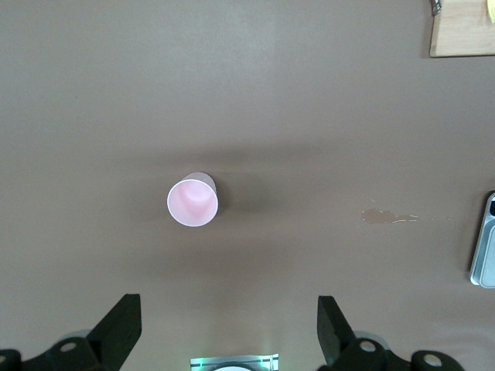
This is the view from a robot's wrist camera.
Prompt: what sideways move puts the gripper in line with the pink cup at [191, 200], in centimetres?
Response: Probably 9.2 centimetres left.

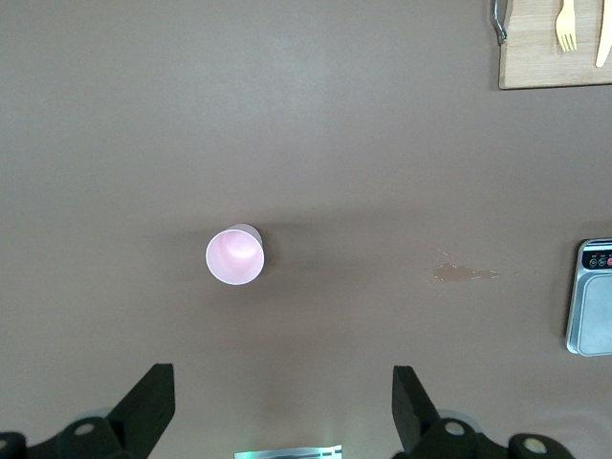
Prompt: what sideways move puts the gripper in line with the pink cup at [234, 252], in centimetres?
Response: Probably 10.2 centimetres left.

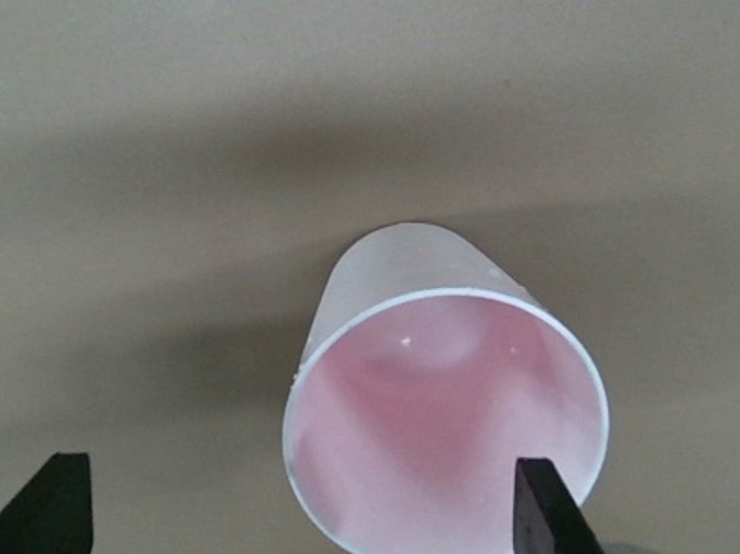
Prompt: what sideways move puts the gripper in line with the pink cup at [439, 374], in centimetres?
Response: Probably 3.9 centimetres right.

